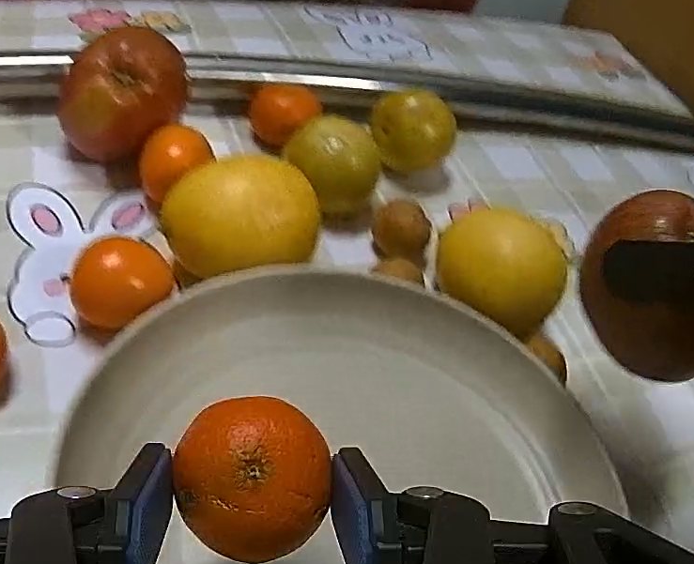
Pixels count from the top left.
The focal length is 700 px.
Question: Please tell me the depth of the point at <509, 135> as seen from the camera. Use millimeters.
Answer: about 449 mm

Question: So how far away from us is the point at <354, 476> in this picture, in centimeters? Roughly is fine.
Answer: about 13 cm

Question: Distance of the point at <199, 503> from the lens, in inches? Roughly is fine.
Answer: about 6 in

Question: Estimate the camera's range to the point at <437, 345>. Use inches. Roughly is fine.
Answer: about 11 in

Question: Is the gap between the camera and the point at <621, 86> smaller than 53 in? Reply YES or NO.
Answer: YES

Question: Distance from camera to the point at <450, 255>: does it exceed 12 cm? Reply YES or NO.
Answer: YES

